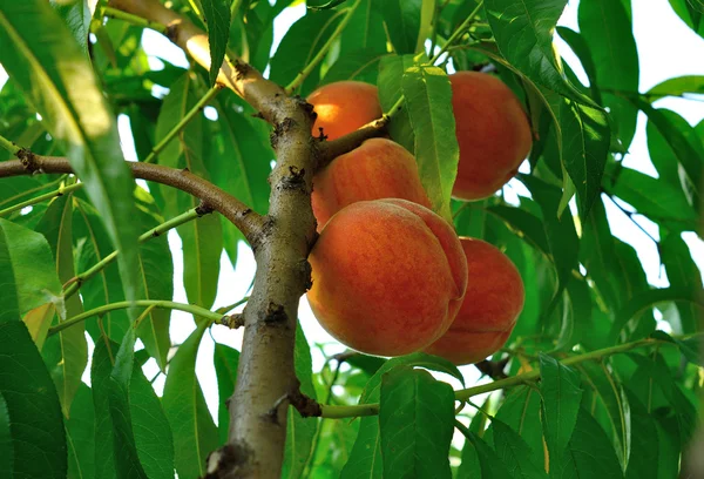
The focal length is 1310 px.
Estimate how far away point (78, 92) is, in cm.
40.4
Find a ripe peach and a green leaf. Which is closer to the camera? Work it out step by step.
Ripe peach: pixel (387, 276), depth ≈ 53.9 cm
Green leaf: pixel (180, 201), depth ≈ 77.7 cm
Comparison: 53.9 < 77.7
Closer to the camera: ripe peach
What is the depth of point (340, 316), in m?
0.55
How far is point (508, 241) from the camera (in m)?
0.84
